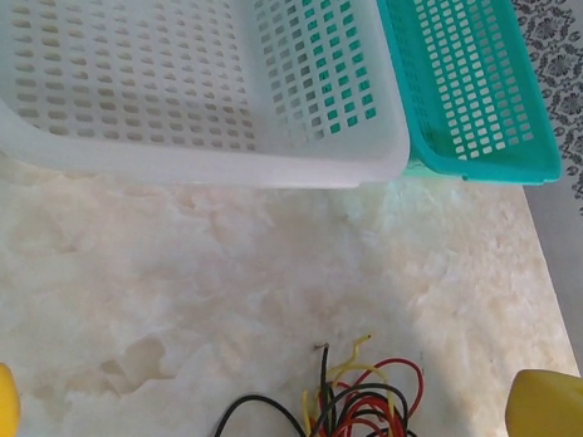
**Question:** Point (x=509, y=59) and point (x=299, y=99): which is further from the camera?
**Answer:** point (x=509, y=59)

**Question:** Point (x=540, y=163) and point (x=392, y=119): which is further from the camera?
**Answer:** point (x=540, y=163)

**Question:** Point (x=480, y=382) and point (x=274, y=38): which is further from the camera?
**Answer:** point (x=480, y=382)

**Question:** If you measured straight from point (x=540, y=163) to point (x=274, y=38) with a ruler, what would you get? Give it in centimeters. Leave out the unit.
**Answer:** 30.3

**Question:** camera to point (x=57, y=280) distance pls
Give it in centimeters. Leave out the unit.
**Answer:** 26.1

